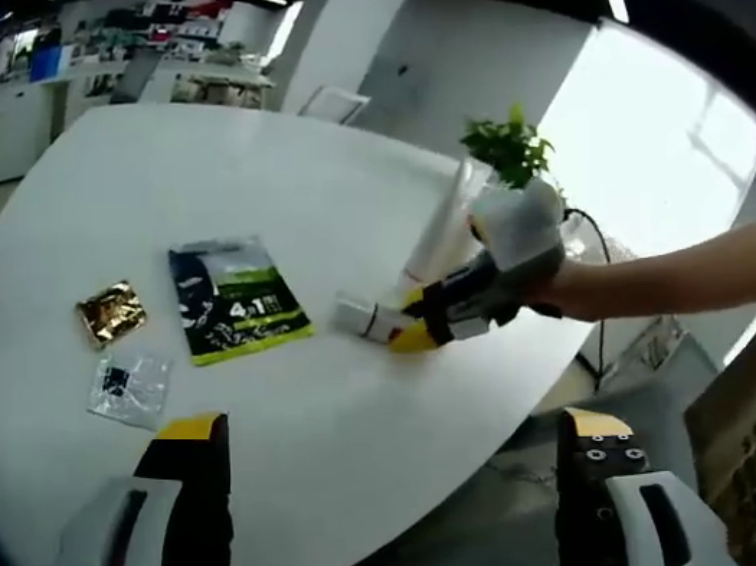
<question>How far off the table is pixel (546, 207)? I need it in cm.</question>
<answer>Roughly 19.5 cm</answer>
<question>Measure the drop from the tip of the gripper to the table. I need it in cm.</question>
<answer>Roughly 10.7 cm</answer>
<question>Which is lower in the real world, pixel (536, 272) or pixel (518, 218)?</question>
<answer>Pixel (536, 272)</answer>
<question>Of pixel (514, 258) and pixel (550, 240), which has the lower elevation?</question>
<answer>Pixel (514, 258)</answer>
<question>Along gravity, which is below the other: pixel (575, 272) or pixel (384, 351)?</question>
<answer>Pixel (384, 351)</answer>
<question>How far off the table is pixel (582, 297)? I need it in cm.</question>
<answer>Roughly 15.1 cm</answer>
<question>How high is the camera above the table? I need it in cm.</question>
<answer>Roughly 21.4 cm</answer>
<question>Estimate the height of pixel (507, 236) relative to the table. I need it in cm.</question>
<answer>Roughly 15.8 cm</answer>
